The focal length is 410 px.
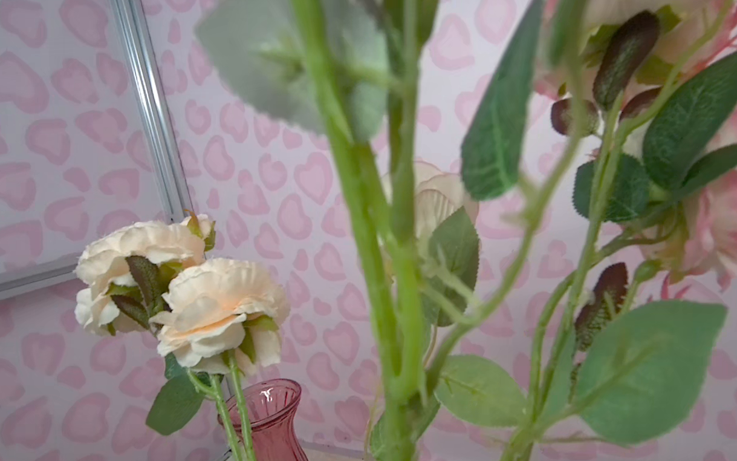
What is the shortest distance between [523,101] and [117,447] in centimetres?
83.3

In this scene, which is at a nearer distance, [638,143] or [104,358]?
[638,143]

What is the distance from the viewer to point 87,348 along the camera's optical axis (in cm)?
66.1

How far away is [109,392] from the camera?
2.231 ft

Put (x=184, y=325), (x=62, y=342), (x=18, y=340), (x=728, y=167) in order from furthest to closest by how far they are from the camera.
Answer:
(x=62, y=342)
(x=18, y=340)
(x=184, y=325)
(x=728, y=167)

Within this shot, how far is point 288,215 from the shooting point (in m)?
0.705

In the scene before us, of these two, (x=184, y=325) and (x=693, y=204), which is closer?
(x=693, y=204)

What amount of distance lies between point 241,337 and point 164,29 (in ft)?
2.262

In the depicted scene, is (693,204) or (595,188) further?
(595,188)

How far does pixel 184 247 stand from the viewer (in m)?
0.257

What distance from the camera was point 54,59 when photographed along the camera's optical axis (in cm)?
67.0

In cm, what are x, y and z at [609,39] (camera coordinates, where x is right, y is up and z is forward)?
(10.0, 7.3, 16.7)

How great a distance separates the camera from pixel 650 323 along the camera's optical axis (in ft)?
0.356

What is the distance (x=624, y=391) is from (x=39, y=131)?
78.8 centimetres

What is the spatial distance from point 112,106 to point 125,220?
7.05 inches

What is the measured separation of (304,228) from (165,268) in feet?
1.458

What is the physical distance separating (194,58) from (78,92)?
7.08 inches

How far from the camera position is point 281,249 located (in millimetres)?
725

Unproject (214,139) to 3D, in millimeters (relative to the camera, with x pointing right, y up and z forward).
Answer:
(-265, 145, 748)

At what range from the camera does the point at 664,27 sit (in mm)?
155

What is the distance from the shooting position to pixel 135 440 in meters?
0.704

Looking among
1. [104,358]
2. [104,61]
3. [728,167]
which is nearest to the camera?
[728,167]

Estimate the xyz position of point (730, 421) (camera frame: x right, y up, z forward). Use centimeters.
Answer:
(43.0, -21.1, 43.3)
